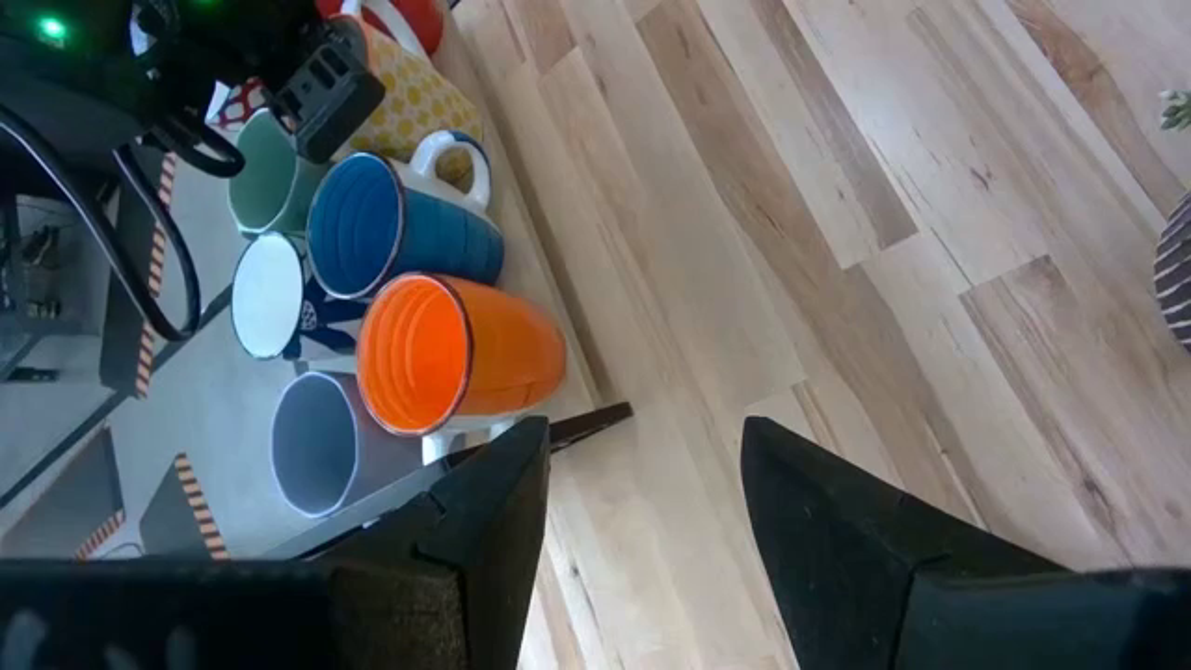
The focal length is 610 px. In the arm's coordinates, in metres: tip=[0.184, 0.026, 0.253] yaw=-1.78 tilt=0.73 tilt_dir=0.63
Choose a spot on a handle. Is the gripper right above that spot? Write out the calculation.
Handle: pixel (443, 140)
Spot straight below the gripper: (887, 420)
Offset right in the picture ≈ -0.207 m
Offset up in the picture ≈ 0.162 m
Picture right, in the arm's axes = (cos(yaw), sin(yaw)) = (cos(-1.78), sin(-1.78)) = (-0.208, -0.978)
Picture up, in the arm's axes = (-sin(yaw), cos(yaw)) = (0.978, -0.208)
Move = offset right × picture right + offset up × picture up = -0.207 × (-0.208, -0.978) + 0.162 × (0.978, -0.208) = (0.201, 0.169) m
New position = tip + move = (0.184, 0.026) + (0.201, 0.169) = (0.385, 0.195) m
Length of the move = √(0.201² + 0.169²) = 0.263 m
Lined up (within 0.02 m)? 0.263 ≥ 0.02, so no
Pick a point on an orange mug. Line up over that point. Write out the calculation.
Orange mug: pixel (432, 309)
Spot straight below the gripper: (887, 420)
Offset right in the picture ≈ -0.208 m
Offset up in the picture ≈ 0.062 m
Picture right, in the arm's axes = (cos(yaw), sin(yaw)) = (cos(-1.78), sin(-1.78)) = (-0.208, -0.978)
Picture up, in the arm's axes = (-sin(yaw), cos(yaw)) = (0.978, -0.208)
Move = offset right × picture right + offset up × picture up = -0.208 × (-0.208, -0.978) + 0.062 × (0.978, -0.208) = (0.104, 0.191) m
New position = tip + move = (0.184, 0.026) + (0.104, 0.191) = (0.288, 0.217) m
Length of the move = √(0.104² + 0.191²) = 0.217 m
Lined up before the move (within 0.02 m)? 0.217 ≥ 0.02, so no
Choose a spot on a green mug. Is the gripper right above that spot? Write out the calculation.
Green mug: pixel (274, 185)
Spot straight below the gripper: (887, 420)
Offset right in the picture ≈ -0.367 m
Offset up in the picture ≈ 0.165 m
Picture right, in the arm's axes = (cos(yaw), sin(yaw)) = (cos(-1.78), sin(-1.78)) = (-0.208, -0.978)
Picture up, in the arm's axes = (-sin(yaw), cos(yaw)) = (0.978, -0.208)
Move = offset right × picture right + offset up × picture up = -0.367 × (-0.208, -0.978) + 0.165 × (0.978, -0.208) = (0.238, 0.325) m
New position = tip + move = (0.184, 0.026) + (0.238, 0.325) = (0.422, 0.351) m
Length of the move = √(0.238² + 0.325²) = 0.403 m
Lined up (within 0.02 m)? 0.403 ≥ 0.02, so no
